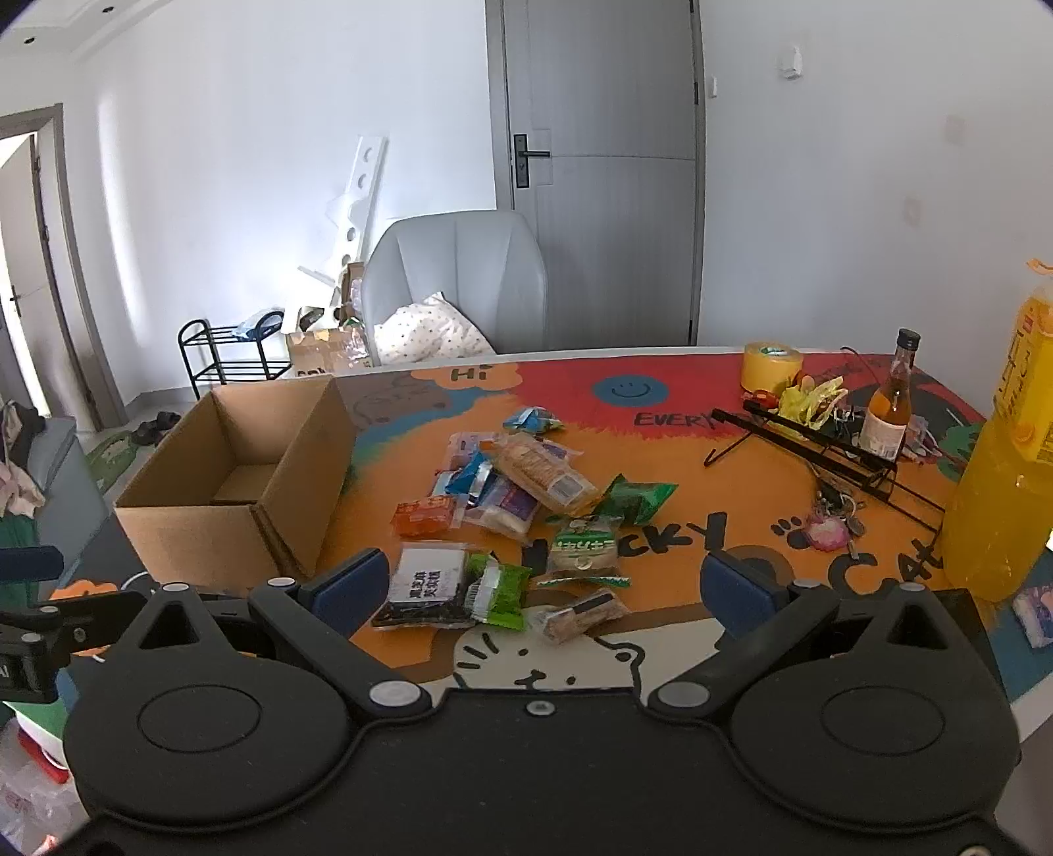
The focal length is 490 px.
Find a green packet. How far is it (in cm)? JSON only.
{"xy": [495, 596], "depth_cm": 31.3}
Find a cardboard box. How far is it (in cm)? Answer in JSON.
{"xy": [250, 447], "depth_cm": 47.2}
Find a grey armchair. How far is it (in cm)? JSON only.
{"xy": [484, 259], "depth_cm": 117.0}
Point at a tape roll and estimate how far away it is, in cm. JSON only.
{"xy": [769, 363], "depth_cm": 55.2}
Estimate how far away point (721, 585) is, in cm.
11.0
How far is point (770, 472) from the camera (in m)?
0.445
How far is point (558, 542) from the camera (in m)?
0.358
